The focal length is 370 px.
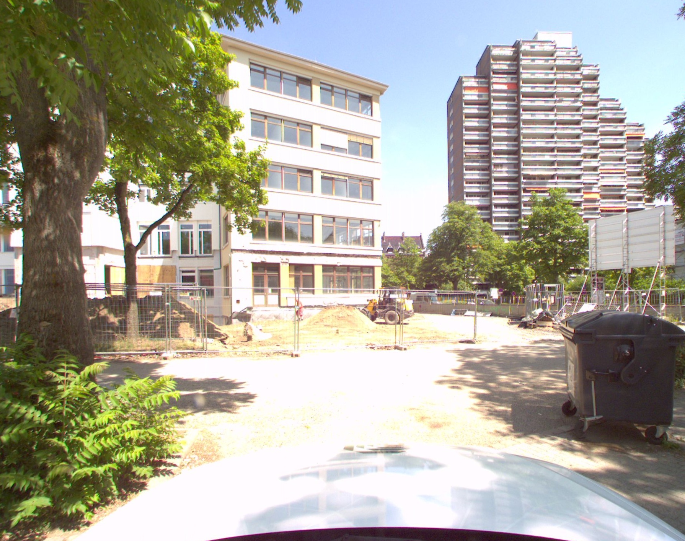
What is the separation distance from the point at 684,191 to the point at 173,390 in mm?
9136

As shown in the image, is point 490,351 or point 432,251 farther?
point 432,251

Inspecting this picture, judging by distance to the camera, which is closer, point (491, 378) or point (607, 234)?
point (491, 378)

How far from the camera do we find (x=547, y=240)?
3055 centimetres

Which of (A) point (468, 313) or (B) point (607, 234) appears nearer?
(B) point (607, 234)

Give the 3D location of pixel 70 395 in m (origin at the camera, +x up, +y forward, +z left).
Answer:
(-0.93, 2.86, 2.02)

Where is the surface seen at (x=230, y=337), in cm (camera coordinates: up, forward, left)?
(-308, 1735, 511)

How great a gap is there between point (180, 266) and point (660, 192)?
114ft

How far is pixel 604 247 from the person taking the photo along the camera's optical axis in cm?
2414

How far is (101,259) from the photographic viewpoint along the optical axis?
32.0m

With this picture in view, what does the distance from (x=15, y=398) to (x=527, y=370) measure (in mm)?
8423

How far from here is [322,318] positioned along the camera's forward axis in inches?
873

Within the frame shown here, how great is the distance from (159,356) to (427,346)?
27.6 feet

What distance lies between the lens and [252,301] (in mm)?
29491

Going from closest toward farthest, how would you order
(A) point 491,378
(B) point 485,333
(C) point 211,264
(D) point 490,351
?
(A) point 491,378
(D) point 490,351
(B) point 485,333
(C) point 211,264

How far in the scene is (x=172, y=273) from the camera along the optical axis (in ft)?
114

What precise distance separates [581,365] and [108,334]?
15.2 metres

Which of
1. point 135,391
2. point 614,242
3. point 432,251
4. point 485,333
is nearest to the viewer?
point 135,391

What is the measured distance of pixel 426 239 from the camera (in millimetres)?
45934

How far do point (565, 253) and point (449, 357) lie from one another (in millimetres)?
25934

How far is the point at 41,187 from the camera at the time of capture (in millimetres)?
3512

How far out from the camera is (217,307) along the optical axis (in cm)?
3437

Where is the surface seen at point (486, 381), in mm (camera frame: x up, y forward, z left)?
(-2140, 6928, -2832)
